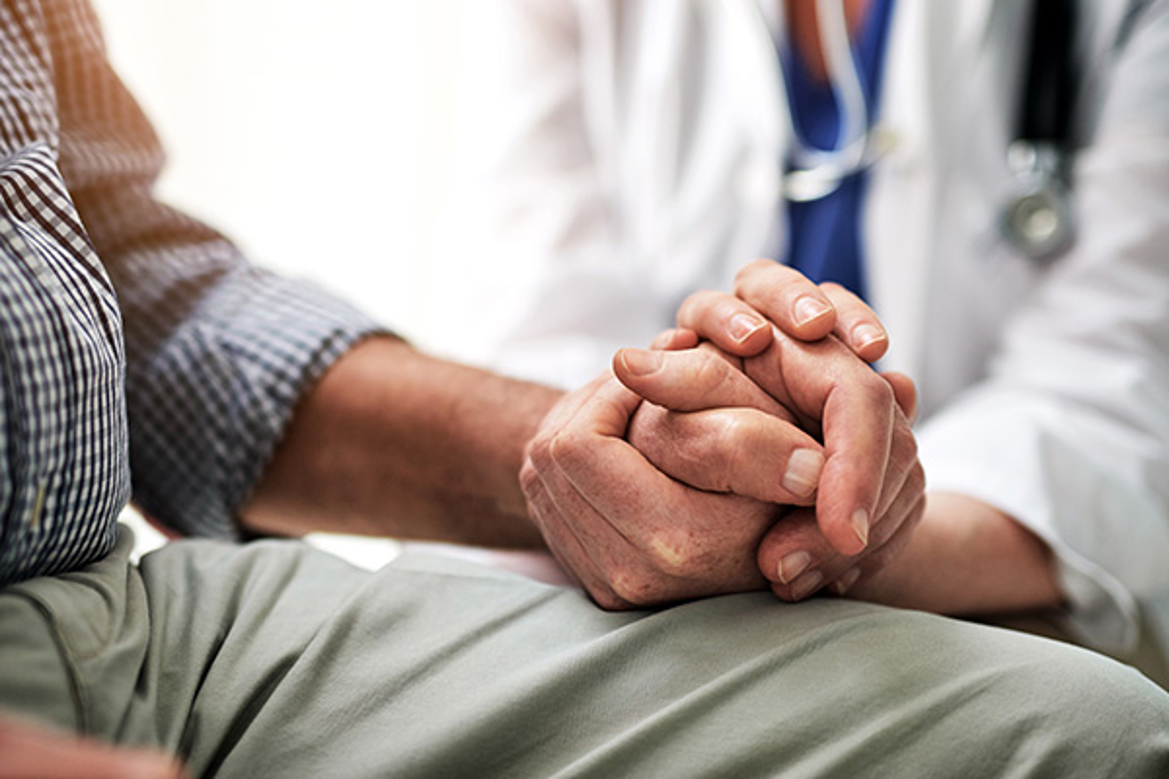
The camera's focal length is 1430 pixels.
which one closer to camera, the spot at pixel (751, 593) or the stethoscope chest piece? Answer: the spot at pixel (751, 593)
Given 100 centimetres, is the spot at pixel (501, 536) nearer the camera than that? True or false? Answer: true
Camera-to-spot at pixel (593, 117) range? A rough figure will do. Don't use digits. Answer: ninety-six centimetres
